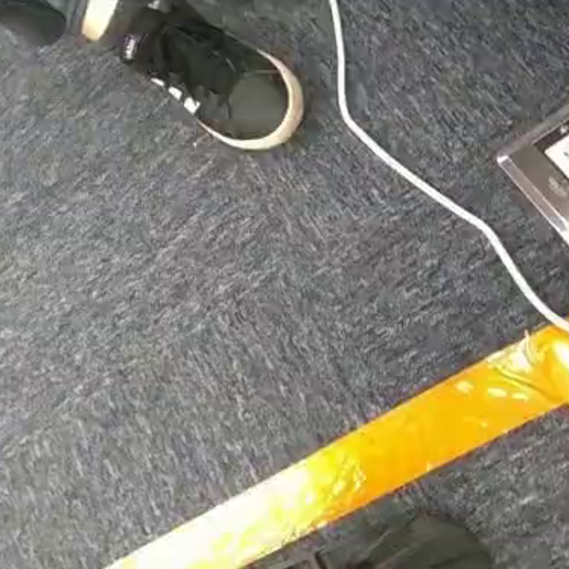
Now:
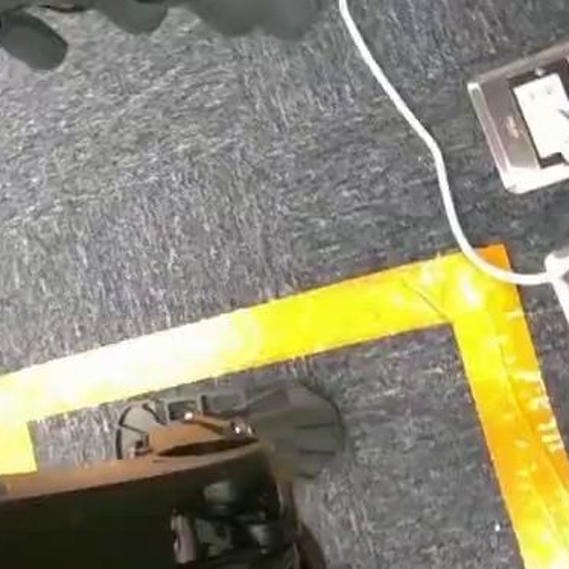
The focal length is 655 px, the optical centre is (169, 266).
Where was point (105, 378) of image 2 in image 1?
[199, 556]
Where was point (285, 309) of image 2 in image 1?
[378, 432]
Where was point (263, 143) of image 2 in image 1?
[306, 265]
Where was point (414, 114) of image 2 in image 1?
[451, 199]
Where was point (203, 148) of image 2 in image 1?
[244, 284]
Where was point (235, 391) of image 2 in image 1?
[350, 539]
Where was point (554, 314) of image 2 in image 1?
out of view
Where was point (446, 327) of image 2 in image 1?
[563, 411]
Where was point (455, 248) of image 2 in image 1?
[543, 322]
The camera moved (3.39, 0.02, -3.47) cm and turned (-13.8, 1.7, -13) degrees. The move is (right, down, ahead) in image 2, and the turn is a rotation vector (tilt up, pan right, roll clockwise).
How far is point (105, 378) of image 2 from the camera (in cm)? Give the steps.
Match in image 1: (199, 556)
Lens distortion: small
Without the rotation = (199, 556) rotated by (13.8, -1.7, 13) degrees = (134, 381)
Shift in x = 134 - 105 = 29 px
Pixels from centre = 134 - 169 = -35 px
Depth = (focal length × move right - pixels from centre × move ahead) / shift = (655 × 3.39 - (-35) × (-3.47)) / 29 = (2220.45 - 121.45) / 29 = 2099 / 29 = 72.4 cm
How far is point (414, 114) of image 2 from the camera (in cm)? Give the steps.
Match in image 1: (451, 199)
Lens distortion: small
Without the rotation = (451, 199) rotated by (13.8, -1.7, 13) degrees = (466, 103)
Shift in x = 466 - 414 = 52 px
Pixels from centre = 466 - 169 = 297 px
Depth = (focal length × move right - pixels from centre × move ahead) / shift = (655 × 3.39 - 297 × (-3.47)) / 52 = (2220.45 - (-1030.59)) / 52 = 3251.04 / 52 = 62.5 cm
